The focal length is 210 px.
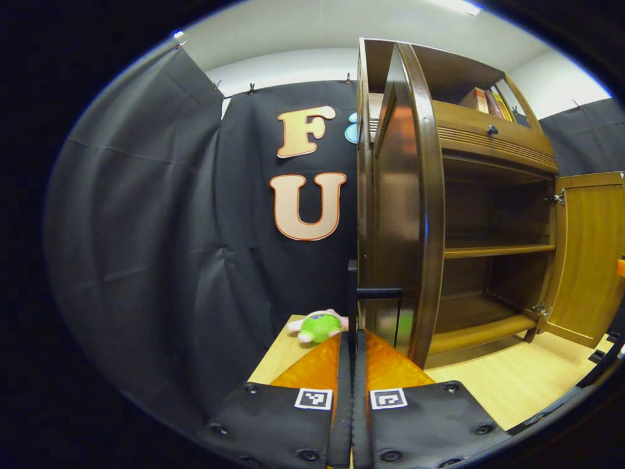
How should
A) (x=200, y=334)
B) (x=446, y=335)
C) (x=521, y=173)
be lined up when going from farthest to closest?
(x=200, y=334)
(x=446, y=335)
(x=521, y=173)

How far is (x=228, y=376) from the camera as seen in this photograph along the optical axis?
69.0 centimetres

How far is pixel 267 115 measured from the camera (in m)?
0.945

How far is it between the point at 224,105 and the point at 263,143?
1.442 feet

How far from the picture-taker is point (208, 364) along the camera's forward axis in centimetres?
63.2

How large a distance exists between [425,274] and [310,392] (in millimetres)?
97

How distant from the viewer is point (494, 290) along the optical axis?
1.913ft

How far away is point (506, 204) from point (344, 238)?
2.335 feet

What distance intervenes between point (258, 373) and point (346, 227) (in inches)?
28.84

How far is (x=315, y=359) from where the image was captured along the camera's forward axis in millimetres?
92

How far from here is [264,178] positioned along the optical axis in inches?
37.05

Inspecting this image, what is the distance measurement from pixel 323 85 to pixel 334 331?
139.7 cm

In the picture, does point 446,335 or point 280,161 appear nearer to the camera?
point 446,335

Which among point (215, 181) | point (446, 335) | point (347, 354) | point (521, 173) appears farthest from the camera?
point (215, 181)

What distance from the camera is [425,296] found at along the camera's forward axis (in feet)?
0.361

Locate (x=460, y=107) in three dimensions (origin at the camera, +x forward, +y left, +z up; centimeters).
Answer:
(30.6, -32.3, 34.6)

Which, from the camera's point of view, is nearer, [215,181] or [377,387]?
[377,387]

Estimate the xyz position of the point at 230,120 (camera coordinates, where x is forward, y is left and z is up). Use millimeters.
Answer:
(911, 476, 689)

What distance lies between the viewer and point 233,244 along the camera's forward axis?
90.0 cm

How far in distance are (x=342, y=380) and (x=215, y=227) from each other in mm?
891

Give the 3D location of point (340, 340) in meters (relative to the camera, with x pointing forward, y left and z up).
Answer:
(0.112, -0.015, -0.074)

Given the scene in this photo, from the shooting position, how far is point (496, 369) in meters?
0.271

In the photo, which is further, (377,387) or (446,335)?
(446,335)
